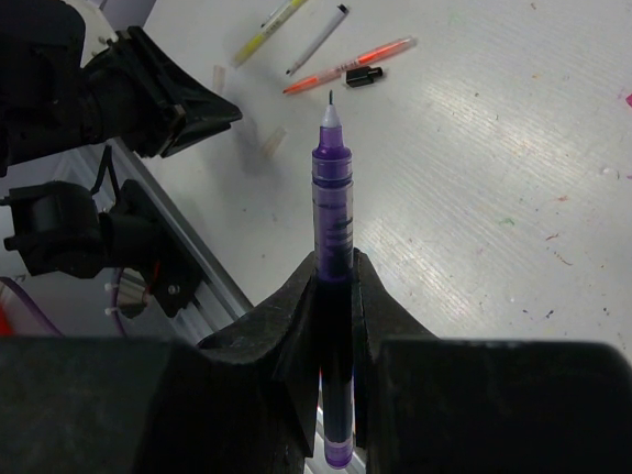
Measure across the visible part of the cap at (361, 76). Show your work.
True size ≈ 3.6 cm
Edge pixels: (345, 80), (382, 72)
Apparent size = √((382 − 345)² + (80 − 72)²) = 38 px
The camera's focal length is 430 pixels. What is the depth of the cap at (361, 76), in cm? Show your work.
Distance = focal length × true size ÷ apparent size = 430 × 3.6 ÷ 38 = 40.7 cm
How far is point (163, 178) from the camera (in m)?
0.547
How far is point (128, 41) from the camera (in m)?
0.364
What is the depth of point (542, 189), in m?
0.304
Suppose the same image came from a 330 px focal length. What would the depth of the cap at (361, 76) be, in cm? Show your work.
Distance = focal length × true size ÷ apparent size = 330 × 3.6 ÷ 38 = 31.3 cm
